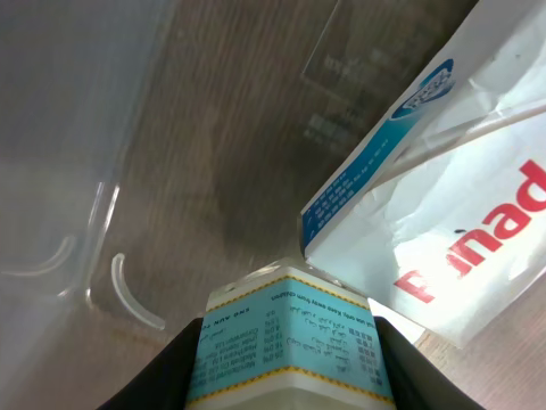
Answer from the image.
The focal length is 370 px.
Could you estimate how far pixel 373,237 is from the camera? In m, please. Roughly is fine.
approximately 0.07 m
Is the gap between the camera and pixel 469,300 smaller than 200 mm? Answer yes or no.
yes
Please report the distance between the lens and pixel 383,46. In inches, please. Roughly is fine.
approximately 3 in
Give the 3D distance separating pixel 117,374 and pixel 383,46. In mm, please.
approximately 143 mm
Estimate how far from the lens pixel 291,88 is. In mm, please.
approximately 92 mm
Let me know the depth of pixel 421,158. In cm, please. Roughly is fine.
approximately 6 cm
